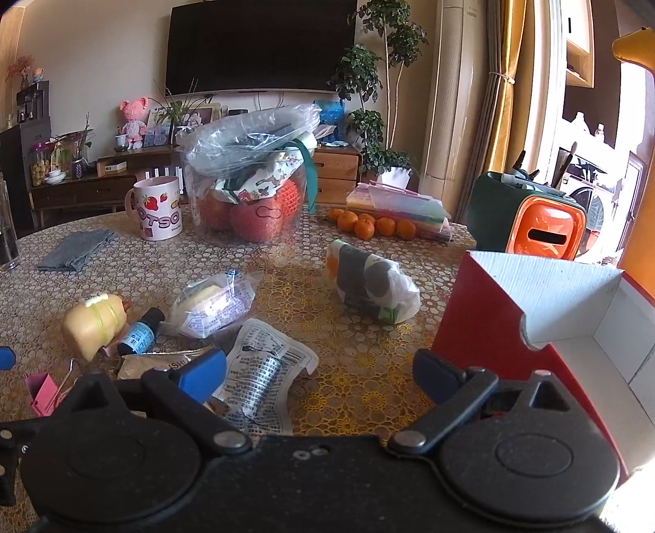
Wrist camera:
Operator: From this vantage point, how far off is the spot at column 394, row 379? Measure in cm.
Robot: roughly 25.0 centimetres
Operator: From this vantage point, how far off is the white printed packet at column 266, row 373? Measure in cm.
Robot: roughly 20.9 centimetres
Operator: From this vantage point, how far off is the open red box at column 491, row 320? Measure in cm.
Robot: roughly 18.6 centimetres
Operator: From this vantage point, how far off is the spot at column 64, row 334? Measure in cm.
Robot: roughly 19.7 centimetres
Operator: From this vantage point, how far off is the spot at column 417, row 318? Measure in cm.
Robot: roughly 32.8 centimetres
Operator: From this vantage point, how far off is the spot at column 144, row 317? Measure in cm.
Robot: roughly 25.6 centimetres
